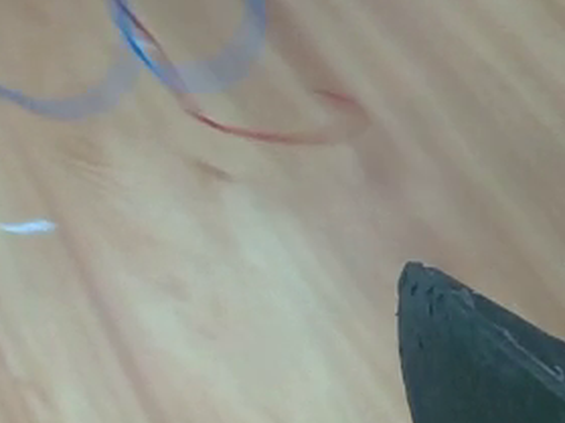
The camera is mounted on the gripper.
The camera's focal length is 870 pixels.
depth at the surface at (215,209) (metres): 0.386
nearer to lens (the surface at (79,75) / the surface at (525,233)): surface at (525,233)
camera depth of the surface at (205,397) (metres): 0.371
